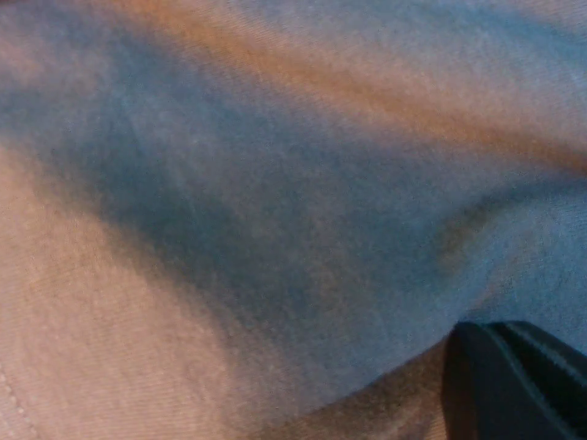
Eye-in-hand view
Question: Range to the cloth at pixel x=250, y=232? Roughly is fine.
Answer: It's about 12 cm away.

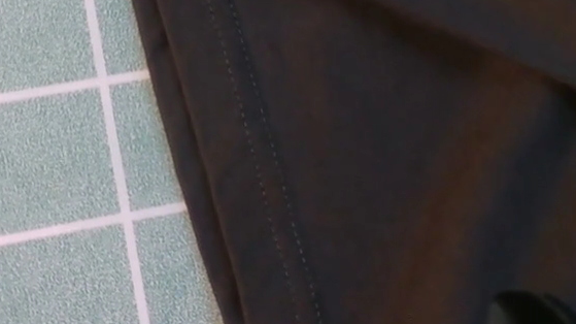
Question: Range to the surface at x=310, y=277? Roughly is fine.
Answer: It's about 27 cm away.

